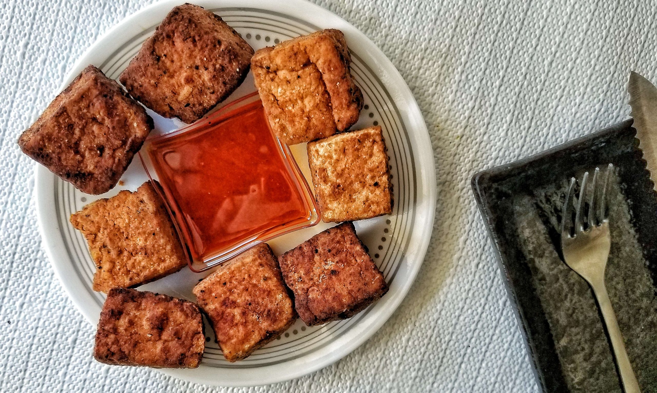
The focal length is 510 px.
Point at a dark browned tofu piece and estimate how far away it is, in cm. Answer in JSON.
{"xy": [189, 64], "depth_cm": 25.9}
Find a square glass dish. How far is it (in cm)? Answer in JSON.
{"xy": [229, 183], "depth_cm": 29.4}
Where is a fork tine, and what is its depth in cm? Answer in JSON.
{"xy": [581, 205], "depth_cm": 27.5}
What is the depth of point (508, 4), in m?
0.290
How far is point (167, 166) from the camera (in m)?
0.289
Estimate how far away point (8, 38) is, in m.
0.290
